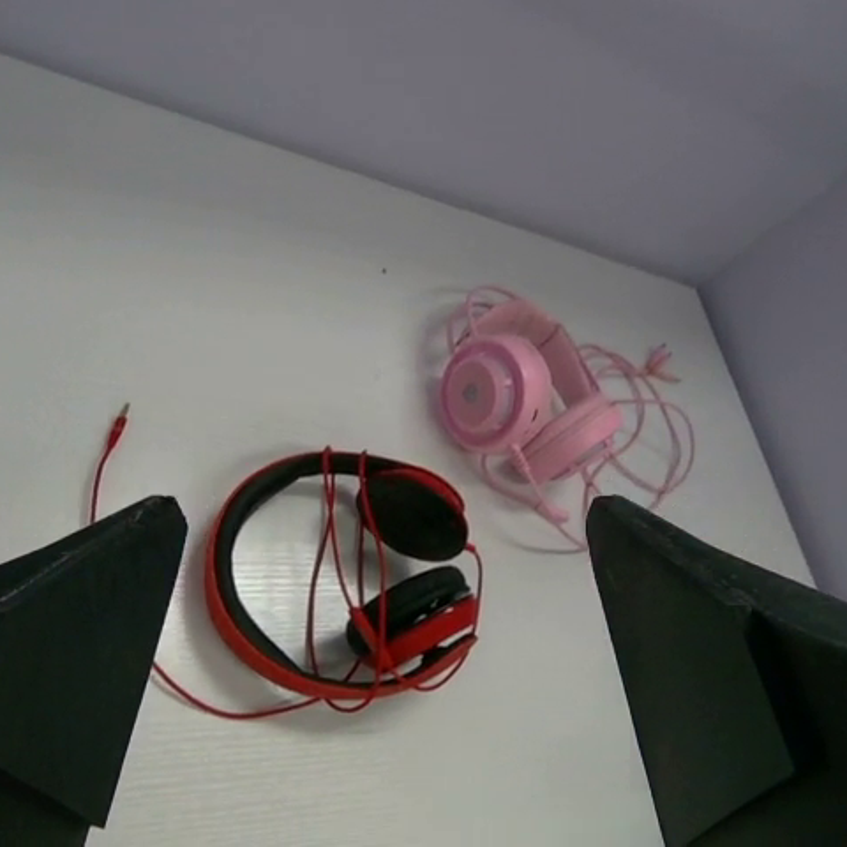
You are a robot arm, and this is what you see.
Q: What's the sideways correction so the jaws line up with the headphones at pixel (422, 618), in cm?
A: right by 1.5 cm
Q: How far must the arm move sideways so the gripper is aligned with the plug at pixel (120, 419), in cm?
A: left by 19.0 cm
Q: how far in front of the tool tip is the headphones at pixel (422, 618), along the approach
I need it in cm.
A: 10.0 cm
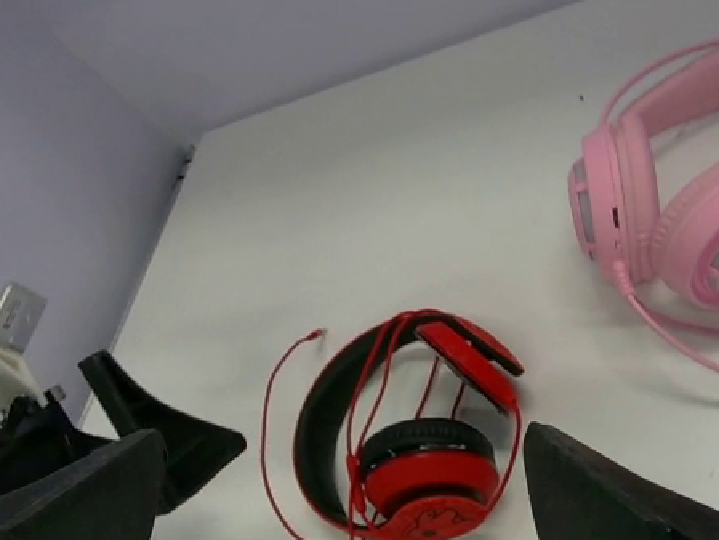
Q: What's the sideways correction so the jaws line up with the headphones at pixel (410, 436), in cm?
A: right by 3.4 cm
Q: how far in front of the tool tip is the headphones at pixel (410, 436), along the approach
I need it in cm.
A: 13.3 cm
